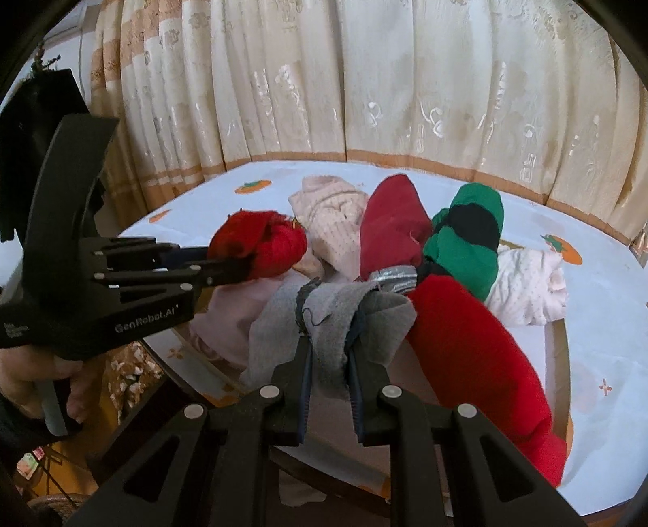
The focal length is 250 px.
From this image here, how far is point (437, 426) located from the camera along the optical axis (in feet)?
0.200

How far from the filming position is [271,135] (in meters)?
0.626

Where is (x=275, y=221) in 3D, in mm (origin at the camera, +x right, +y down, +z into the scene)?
(-38, -43, 176)

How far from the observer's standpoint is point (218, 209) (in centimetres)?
42.9

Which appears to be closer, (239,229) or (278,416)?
(278,416)

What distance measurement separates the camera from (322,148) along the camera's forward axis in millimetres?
597

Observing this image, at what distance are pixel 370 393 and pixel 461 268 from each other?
118 mm

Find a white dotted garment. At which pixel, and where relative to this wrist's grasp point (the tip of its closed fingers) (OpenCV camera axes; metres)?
(526, 283), offset (0.146, -0.033, 0.012)

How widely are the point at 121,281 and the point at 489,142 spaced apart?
0.606 metres

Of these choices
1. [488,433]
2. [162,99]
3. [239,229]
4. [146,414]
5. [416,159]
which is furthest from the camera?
[162,99]

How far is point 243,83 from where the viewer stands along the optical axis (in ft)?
1.697

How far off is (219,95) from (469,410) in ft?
2.895

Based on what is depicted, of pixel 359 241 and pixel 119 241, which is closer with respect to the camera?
pixel 119 241

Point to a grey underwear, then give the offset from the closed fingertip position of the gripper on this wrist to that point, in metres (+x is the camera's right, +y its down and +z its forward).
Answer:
(335, 320), offset (0.003, -0.018, -0.016)

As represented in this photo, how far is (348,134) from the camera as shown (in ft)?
1.763

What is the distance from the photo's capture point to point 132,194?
111.4 centimetres

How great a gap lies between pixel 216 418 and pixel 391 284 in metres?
0.140

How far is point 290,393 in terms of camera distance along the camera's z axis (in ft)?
0.251

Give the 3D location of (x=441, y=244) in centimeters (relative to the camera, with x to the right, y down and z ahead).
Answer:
(8.3, -2.5, 16.8)
